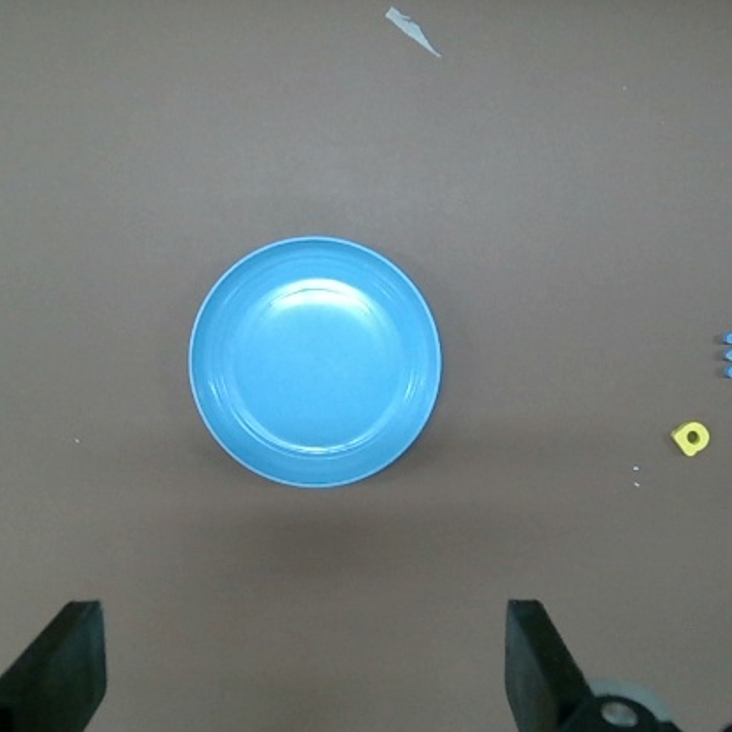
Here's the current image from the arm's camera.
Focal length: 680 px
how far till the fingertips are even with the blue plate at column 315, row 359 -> 39.1 centimeters.
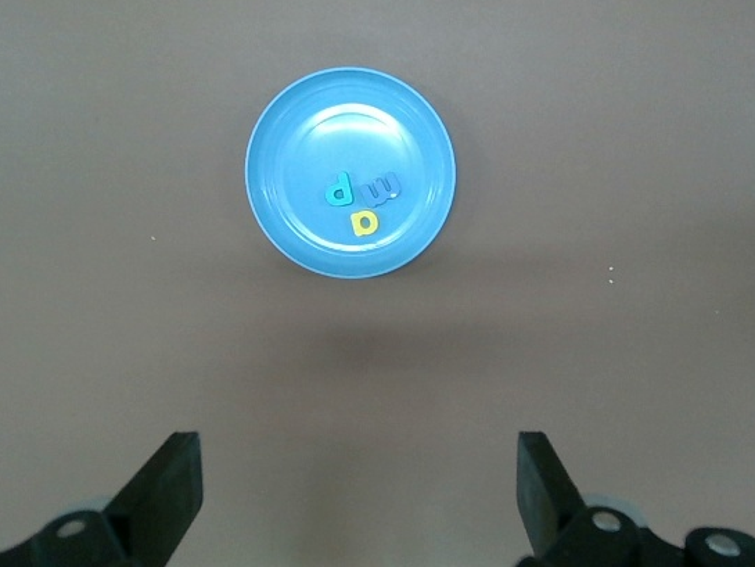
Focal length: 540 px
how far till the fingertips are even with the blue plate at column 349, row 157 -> 36.5 centimeters.
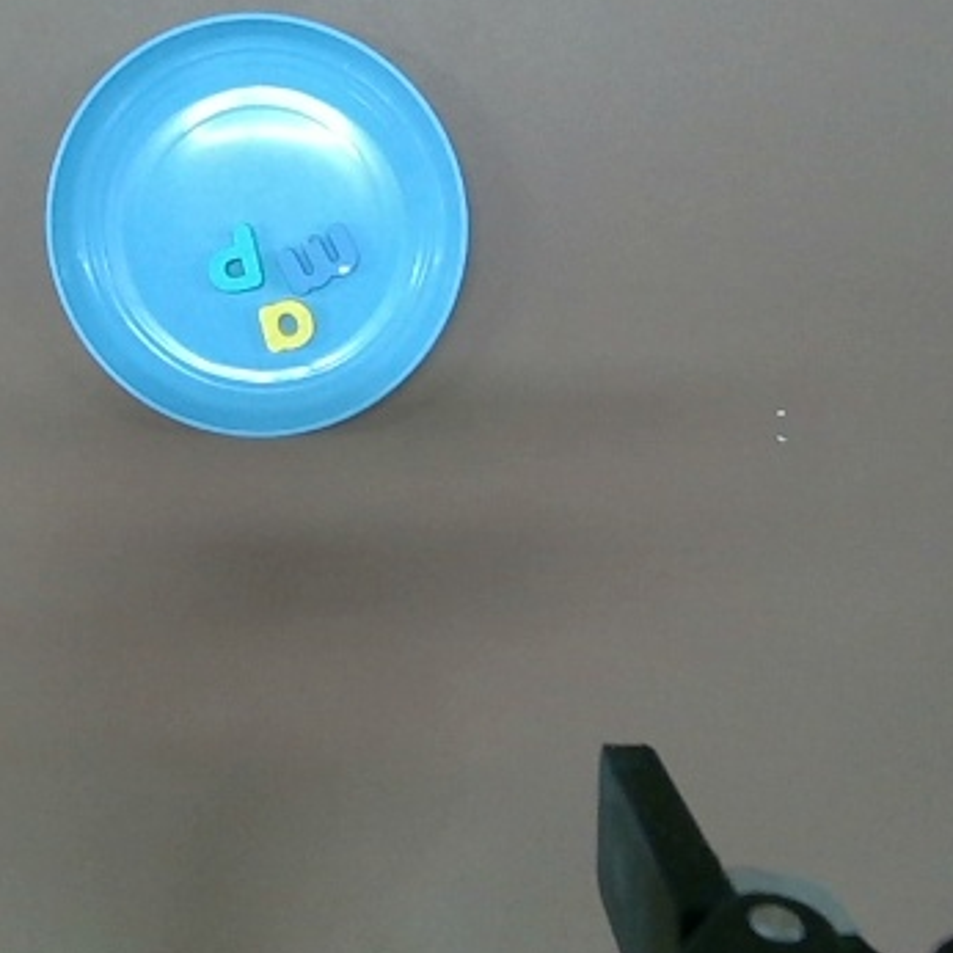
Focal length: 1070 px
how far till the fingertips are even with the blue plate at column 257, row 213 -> 36.2 centimeters.
